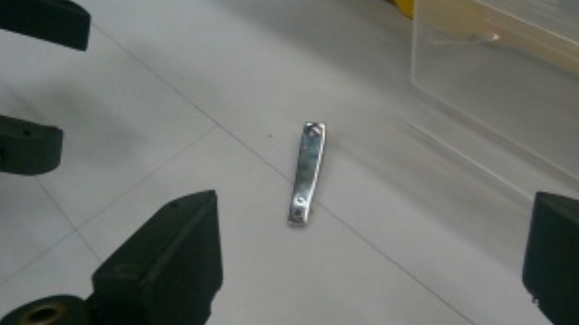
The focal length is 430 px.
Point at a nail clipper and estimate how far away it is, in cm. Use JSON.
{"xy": [308, 173], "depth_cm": 21.1}
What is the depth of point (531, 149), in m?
0.186
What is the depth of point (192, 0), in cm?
31.3
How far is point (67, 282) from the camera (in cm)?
19.7
